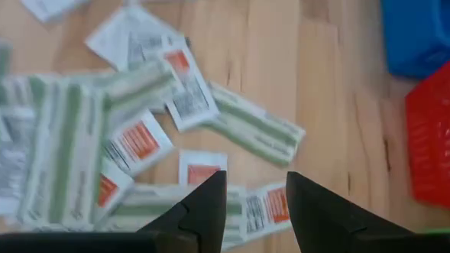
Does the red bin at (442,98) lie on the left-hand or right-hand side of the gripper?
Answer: right
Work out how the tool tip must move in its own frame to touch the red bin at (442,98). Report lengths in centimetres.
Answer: right: 14, up: 2, forward: 8
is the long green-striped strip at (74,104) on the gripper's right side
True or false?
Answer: False.
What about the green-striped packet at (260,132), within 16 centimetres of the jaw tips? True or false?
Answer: True.
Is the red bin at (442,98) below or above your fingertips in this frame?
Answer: Above.
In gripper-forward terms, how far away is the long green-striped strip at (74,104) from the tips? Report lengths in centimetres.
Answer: 6
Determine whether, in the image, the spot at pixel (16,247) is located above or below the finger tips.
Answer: Below.
